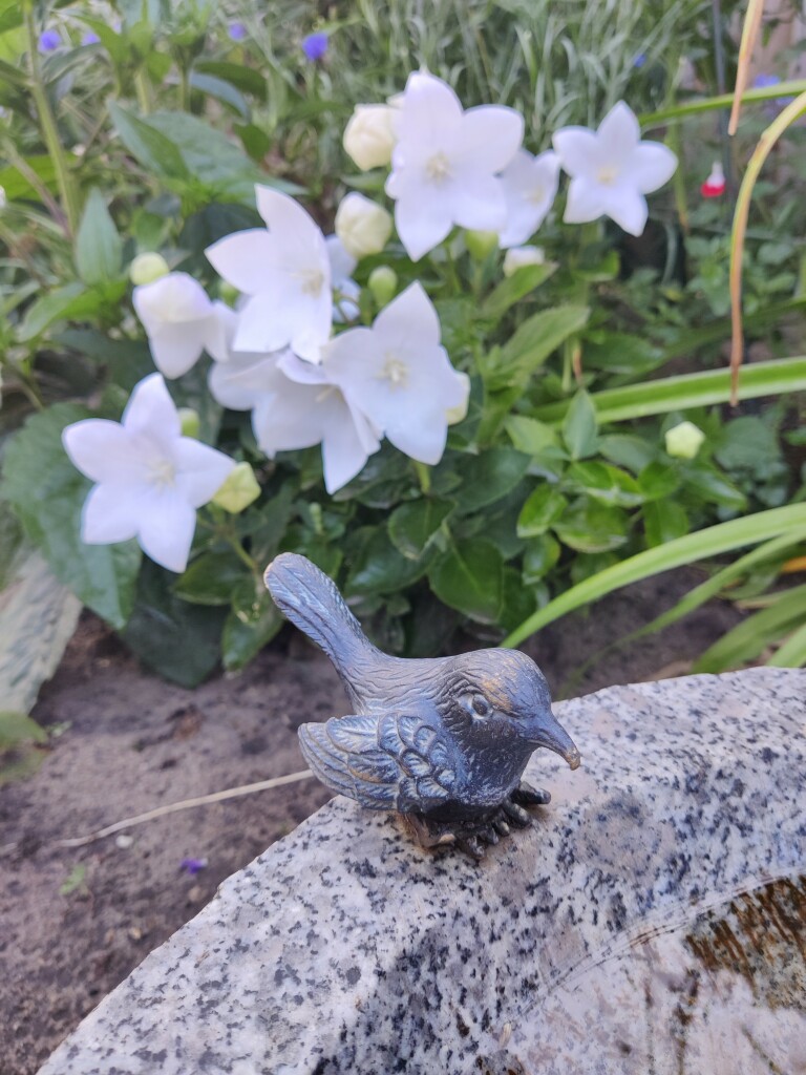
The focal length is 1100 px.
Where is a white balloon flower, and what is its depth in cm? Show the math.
Location: (144, 477)
Endpoints: (135, 386), (170, 569)
Apparent size = sqrt((170 - 135)^2 + (569 - 386)^2) = 186 px
Physical size: about 6.7 cm
Depth = focal length * physical size / apparent size = 1100 * 6.7 / 186 = 39.6 cm
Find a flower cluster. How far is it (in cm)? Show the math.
Location: (322, 306)
Endpoints: (86, 511), (623, 103)
Apparent size = sqrt((623 - 86)^2 + (511 - 103)^2) = 674 px
Physical size: about 25.6 cm
Depth = focal length * physical size / apparent size = 1100 * 25.6 / 674 = 41.8 cm
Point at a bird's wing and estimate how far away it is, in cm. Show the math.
Location: (382, 760)
Endpoints: (300, 741), (457, 778)
Apparent size = sqrt((457 - 300)^2 + (778 - 741)^2) = 161 px
Physical size: about 4.2 cm
Depth = focal length * physical size / apparent size = 1100 * 4.2 / 161 = 28.7 cm
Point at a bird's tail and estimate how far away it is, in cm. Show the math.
Location: (318, 611)
Endpoints: (275, 556), (361, 664)
Apparent size = sqrt((361 - 275)^2 + (664 - 556)^2) = 138 px
Physical size: about 3.9 cm
Depth = focal length * physical size / apparent size = 1100 * 3.9 / 138 = 31.1 cm
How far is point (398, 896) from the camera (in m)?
0.287
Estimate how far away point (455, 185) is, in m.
0.433
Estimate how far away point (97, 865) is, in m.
0.411
